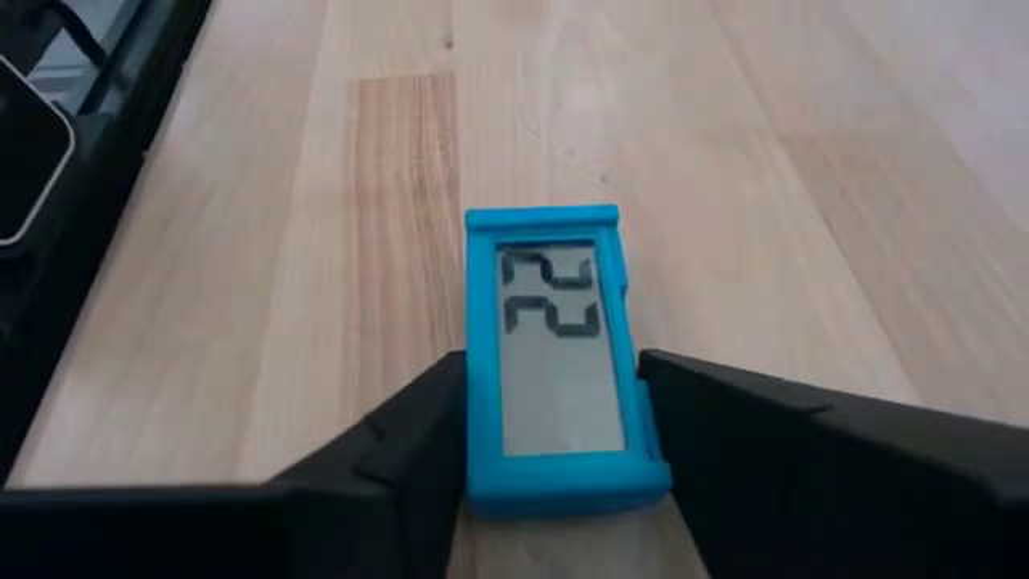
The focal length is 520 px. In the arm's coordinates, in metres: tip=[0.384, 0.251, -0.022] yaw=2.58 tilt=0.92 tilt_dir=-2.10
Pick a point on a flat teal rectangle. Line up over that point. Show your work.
Flat teal rectangle: at (552, 354)
Spot straight below the gripper: (563, 376)
Offset right in the image ≈ -0.002 m
Offset up in the image ≈ 0.000 m
Image right, in the arm's axes = (cos(yaw), sin(yaw)) = (cos(2.58), sin(2.58)) = (-0.846, 0.533)
Image up, in the arm's axes = (-sin(yaw), cos(yaw)) = (-0.533, -0.846)
Move = offset right * image right + offset up * image up = -0.002 * (-0.846, 0.533) + 0.000 * (-0.533, -0.846) = (0.002, -0.001) m
Goal = tip + move = (0.384, 0.251) + (0.002, -0.001) = (0.386, 0.250) m
Length of the move = sqrt(0.002^2 + (-0.001)^2) = 0.002 m
Already lined up (within 0.02 m)? 0.002 < 0.02, so yes
